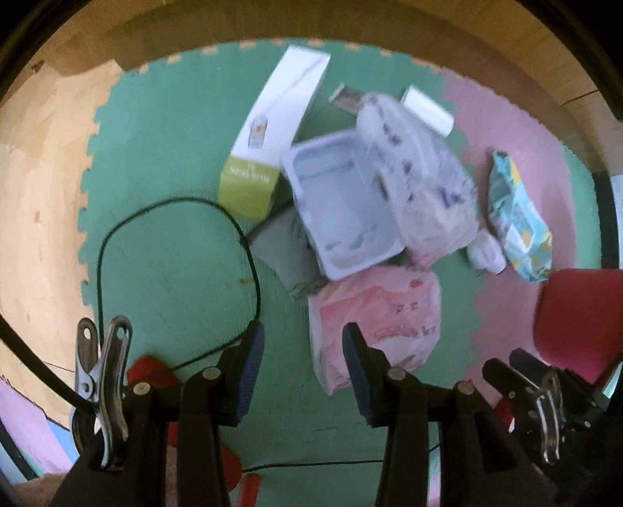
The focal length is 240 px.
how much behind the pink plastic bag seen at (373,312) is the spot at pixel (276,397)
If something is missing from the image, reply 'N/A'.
The spot at pixel (276,397) is farther by 2.6 inches.

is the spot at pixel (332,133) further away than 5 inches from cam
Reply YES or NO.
YES

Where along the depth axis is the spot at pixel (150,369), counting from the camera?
Its depth is about 9.3 inches.

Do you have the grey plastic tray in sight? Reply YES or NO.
YES

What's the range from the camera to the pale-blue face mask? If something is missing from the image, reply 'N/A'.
N/A

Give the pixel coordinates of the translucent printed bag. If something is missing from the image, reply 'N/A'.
(419,172)

